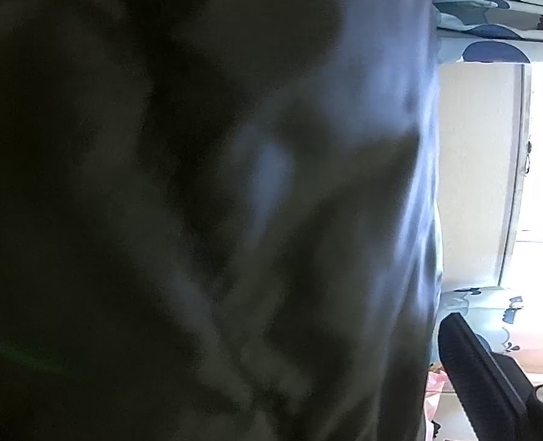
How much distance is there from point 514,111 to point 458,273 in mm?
712

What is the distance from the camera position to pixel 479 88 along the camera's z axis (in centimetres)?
103.3

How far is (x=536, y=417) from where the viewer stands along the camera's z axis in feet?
0.199

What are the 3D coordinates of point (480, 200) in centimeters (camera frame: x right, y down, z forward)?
(76.7, -7.5, 124.6)

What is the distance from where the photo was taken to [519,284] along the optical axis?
1382 millimetres

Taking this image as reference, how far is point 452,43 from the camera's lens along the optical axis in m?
0.900

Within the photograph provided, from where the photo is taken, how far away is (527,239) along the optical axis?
132.8cm

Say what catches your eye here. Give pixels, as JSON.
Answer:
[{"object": "jacket", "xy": [186, 180]}]

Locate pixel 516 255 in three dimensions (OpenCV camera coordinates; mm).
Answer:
(1042, 151, 1371)

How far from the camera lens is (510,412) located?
2.60 inches

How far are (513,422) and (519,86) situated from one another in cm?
128.0

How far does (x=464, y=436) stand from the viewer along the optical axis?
1.532 meters

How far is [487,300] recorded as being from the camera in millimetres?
1331

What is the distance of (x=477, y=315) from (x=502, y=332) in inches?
6.81

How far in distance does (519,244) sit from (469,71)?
2.625 ft
